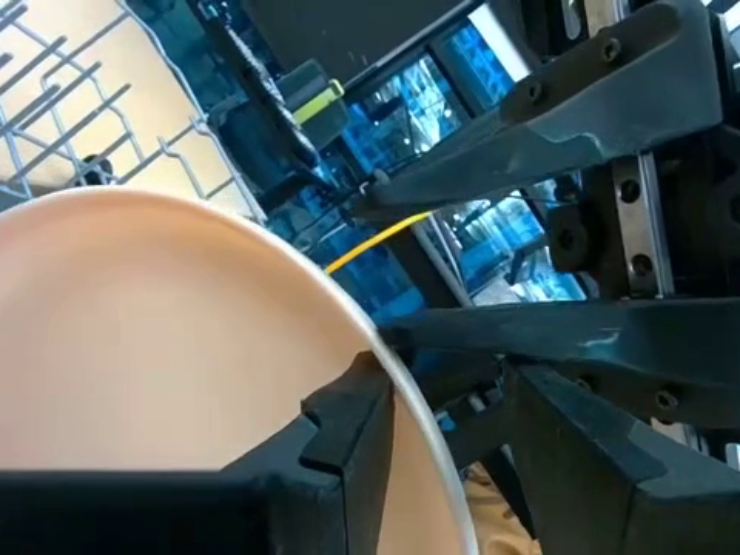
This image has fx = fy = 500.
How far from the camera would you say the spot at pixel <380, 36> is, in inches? 127.2in
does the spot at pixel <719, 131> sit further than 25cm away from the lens nope
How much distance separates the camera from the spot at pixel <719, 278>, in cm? 12.0cm
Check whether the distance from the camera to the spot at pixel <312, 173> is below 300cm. yep
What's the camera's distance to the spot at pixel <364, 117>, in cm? 354.8cm
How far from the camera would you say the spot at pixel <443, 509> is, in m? 0.100m
